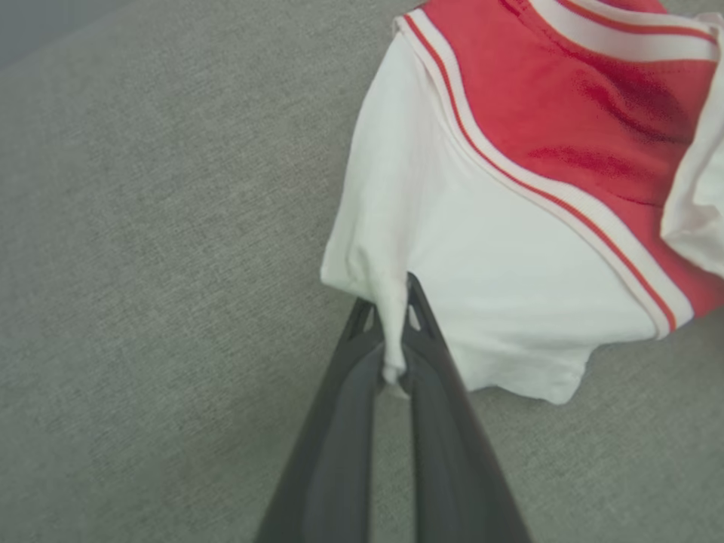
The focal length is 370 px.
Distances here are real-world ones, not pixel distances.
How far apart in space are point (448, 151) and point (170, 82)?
0.138 meters

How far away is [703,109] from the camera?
125 mm

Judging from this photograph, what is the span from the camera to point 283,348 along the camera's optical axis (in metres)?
0.148

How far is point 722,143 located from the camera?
121 mm

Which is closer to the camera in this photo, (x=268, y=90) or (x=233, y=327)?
(x=233, y=327)

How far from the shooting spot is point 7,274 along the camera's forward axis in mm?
158

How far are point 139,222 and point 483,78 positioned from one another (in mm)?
159

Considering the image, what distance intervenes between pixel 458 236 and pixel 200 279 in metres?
0.105

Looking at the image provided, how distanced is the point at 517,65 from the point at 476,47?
20 millimetres

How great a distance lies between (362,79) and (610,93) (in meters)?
0.109

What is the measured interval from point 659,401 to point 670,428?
0.039ft

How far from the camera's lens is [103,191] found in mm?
163

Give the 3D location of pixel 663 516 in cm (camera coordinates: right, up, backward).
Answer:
(12.0, -9.9, -13.9)

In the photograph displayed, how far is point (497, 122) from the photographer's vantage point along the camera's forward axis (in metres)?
0.149

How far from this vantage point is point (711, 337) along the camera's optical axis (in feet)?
0.485

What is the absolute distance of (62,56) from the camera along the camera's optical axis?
0.188 m

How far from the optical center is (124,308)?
0.500 ft

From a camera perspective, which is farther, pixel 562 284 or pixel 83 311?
pixel 83 311

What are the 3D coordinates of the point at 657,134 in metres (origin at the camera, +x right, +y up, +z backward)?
(0.123, 0.057, -0.144)

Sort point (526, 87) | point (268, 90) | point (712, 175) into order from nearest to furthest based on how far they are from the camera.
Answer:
point (712, 175) < point (526, 87) < point (268, 90)

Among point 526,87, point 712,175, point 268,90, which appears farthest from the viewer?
point 268,90

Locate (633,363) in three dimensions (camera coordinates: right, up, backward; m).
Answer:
(0.112, -0.038, -0.146)

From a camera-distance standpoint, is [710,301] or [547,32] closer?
[710,301]
